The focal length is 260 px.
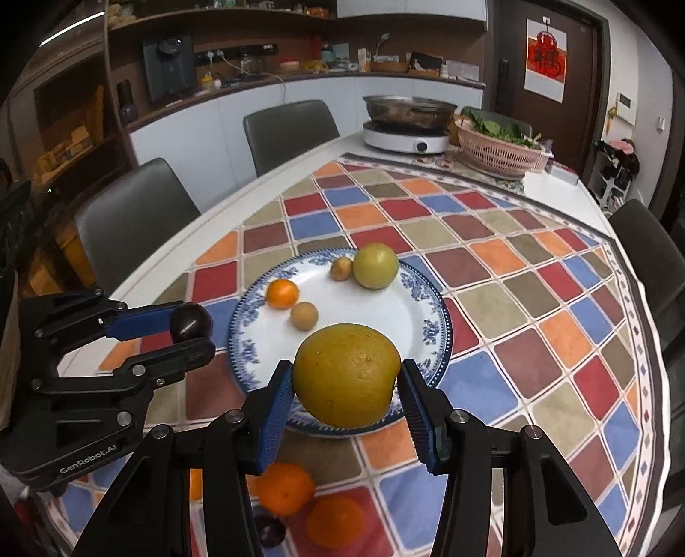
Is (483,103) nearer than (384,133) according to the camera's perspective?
No

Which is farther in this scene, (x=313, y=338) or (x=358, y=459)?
(x=358, y=459)

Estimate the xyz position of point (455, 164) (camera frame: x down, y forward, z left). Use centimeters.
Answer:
(-33.1, 57.2, -27.8)

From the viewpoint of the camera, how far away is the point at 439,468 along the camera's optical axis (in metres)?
0.065

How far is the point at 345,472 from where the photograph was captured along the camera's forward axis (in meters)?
0.167

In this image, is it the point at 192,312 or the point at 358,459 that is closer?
the point at 192,312

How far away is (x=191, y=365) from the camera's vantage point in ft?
0.383

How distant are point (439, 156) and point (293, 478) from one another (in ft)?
2.449

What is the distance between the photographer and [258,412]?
82 mm

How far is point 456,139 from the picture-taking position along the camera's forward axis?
1.979ft

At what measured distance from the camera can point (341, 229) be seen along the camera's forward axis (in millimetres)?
375

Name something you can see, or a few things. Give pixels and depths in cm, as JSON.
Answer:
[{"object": "yellow-green citrus", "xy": [347, 375], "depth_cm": 10.6}]

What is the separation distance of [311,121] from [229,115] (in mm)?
374

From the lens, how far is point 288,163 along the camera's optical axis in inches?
23.58

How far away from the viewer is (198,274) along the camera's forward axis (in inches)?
12.83

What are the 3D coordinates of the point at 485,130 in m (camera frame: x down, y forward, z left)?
(-0.444, 0.536, -0.373)

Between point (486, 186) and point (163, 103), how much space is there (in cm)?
138.4

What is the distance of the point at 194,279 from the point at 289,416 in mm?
241
